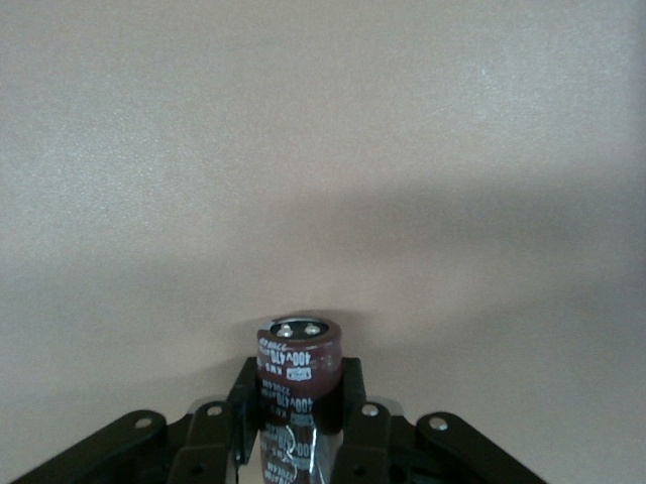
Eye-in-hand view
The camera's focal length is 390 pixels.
Input: Is it the case that the surface at 252,454 lies farther from the camera than the electrolytic capacitor near 295,387? Yes or no?
Output: yes
Input: Can you tell how far the surface at 179,257 is from the camera, in millimetres? Answer in a sentence.
Output: The surface at 179,257 has a depth from the camera of 158 mm.
Input: Please compare the surface at 244,461 and the surface at 339,47 and say which is nearer to the camera. Answer in a sentence.
Output: Comparing the surface at 244,461 with the surface at 339,47, the nearer to the camera is the surface at 244,461.
Input: Can you tell how far the surface at 199,267 is from the camera, in millimetres? Answer in a sentence.
Output: The estimated depth of the surface at 199,267 from the camera is 159 mm.
Input: Tell me how far into the scene the surface at 234,228 sits, measured from the camera. I need it in millimetres. Answer in a sentence.
Output: The depth of the surface at 234,228 is 157 mm.
